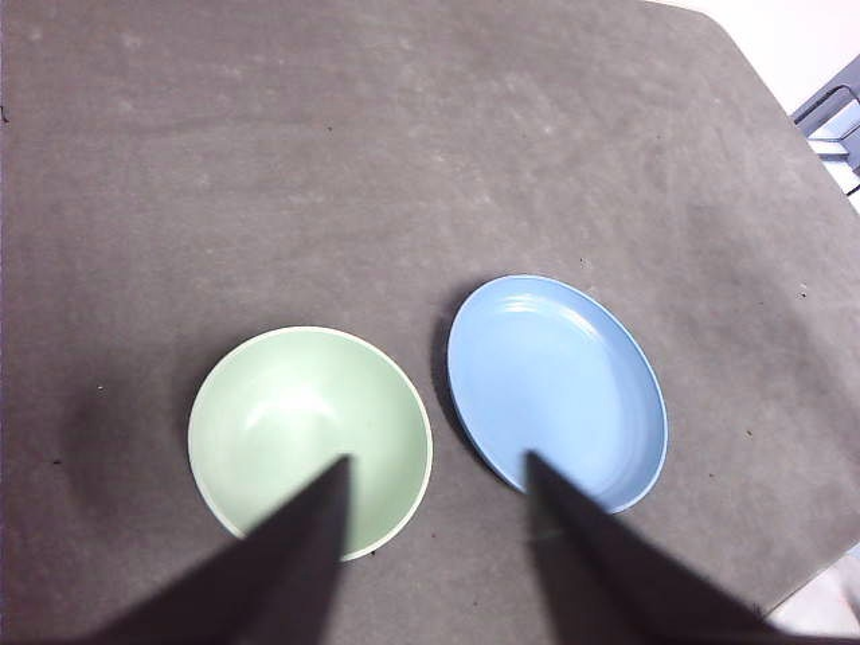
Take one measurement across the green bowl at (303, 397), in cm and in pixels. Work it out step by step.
Physical size ~ 13.9 cm
Edges: (191, 413), (430, 462)
Size in the image = sqrt((430 - 191)**2 + (462 - 413)**2) = 244 px
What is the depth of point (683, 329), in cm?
61.5
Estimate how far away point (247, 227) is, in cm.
45.4
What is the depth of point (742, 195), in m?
0.805
